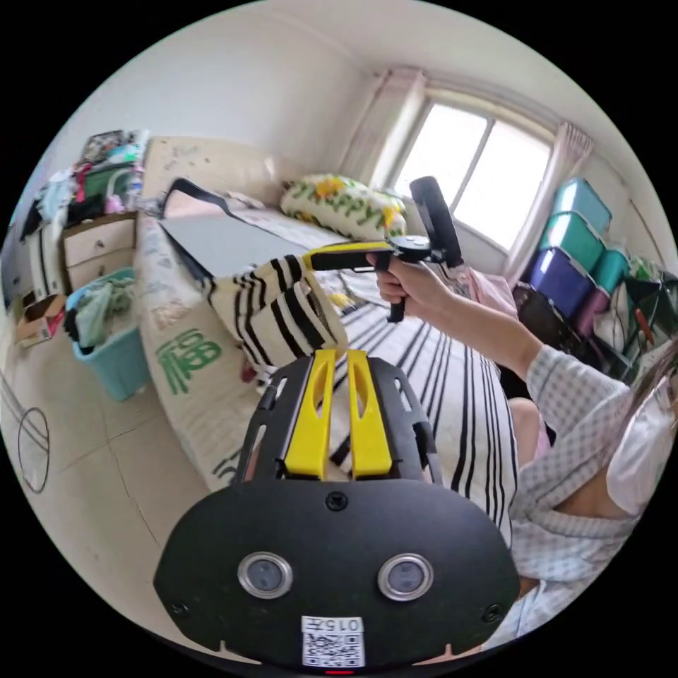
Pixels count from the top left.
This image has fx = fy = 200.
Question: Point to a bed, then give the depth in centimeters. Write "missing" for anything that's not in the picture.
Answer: (184,366), 22.5 centimetres

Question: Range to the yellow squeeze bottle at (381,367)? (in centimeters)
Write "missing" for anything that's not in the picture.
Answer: missing

